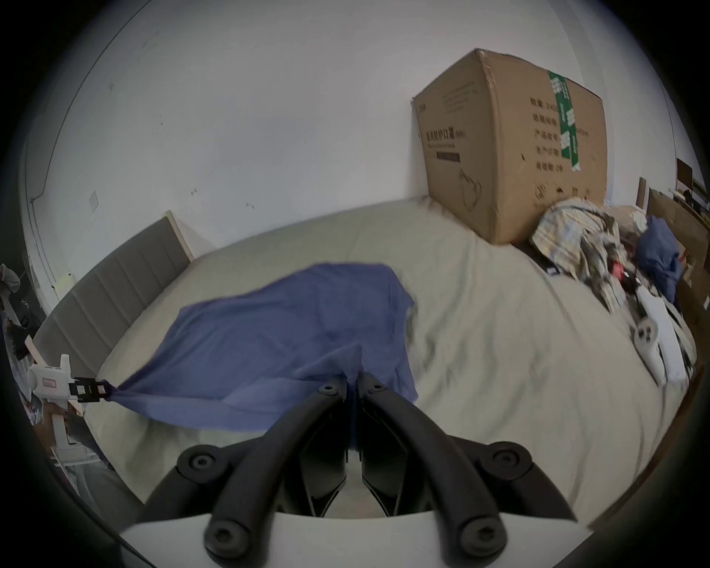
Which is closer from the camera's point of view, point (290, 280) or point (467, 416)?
point (467, 416)

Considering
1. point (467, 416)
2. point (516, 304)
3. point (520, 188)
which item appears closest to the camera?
point (467, 416)

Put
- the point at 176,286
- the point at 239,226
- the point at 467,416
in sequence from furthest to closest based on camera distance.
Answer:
the point at 239,226 → the point at 176,286 → the point at 467,416

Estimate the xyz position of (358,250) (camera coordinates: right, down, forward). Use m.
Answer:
(0.009, -0.096, 0.587)

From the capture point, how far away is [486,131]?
0.339 meters

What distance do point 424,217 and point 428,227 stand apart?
109 mm

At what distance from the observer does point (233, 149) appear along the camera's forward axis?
0.833 m

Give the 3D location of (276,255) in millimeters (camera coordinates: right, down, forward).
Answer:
(-286, -106, 720)

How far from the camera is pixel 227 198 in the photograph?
0.987 m

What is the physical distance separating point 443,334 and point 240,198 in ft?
3.862

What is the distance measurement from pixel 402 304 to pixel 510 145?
441 millimetres

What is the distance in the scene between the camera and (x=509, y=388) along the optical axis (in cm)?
19.5

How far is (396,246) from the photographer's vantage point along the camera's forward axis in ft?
1.830

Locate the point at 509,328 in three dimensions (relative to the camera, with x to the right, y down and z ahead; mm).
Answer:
(238, 67, 265)

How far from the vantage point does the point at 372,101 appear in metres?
0.713

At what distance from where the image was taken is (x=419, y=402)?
221 mm

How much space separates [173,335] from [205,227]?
95.0 cm

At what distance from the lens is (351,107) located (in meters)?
0.735

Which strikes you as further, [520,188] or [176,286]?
[176,286]

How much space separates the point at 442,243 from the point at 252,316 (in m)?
0.496

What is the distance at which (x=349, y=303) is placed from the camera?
1.271 ft

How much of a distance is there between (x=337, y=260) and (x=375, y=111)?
759 mm

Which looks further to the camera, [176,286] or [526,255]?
[176,286]
